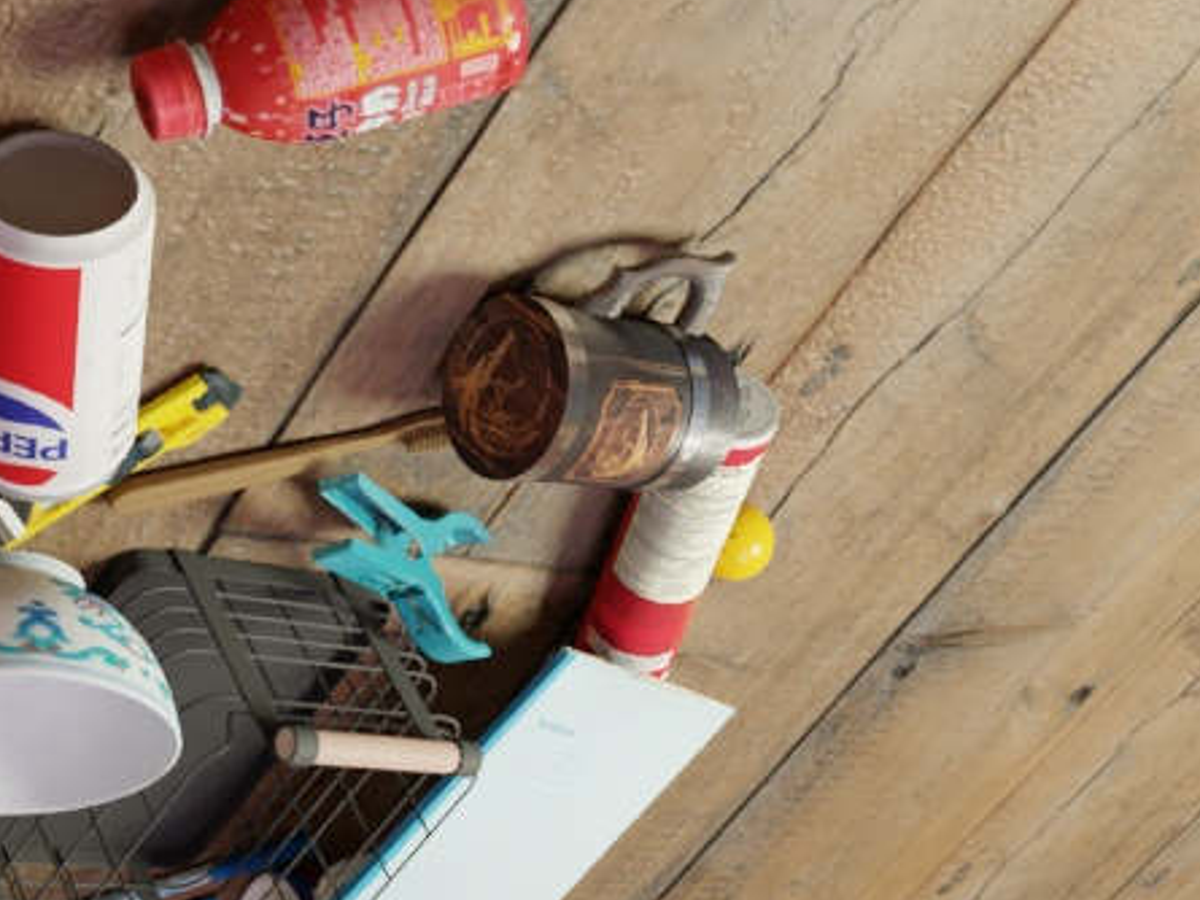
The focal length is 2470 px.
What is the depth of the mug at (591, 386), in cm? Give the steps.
Opposite edges: (439, 375), (742, 377)
Actual span ≈ 13.1 cm
Span in the image = √((742 − 439)² + (377 − 375)²) = 303 px
Distance from the camera = focal length × actual span / span in the image = 2470 × 13.1 / 303 = 106.8 cm
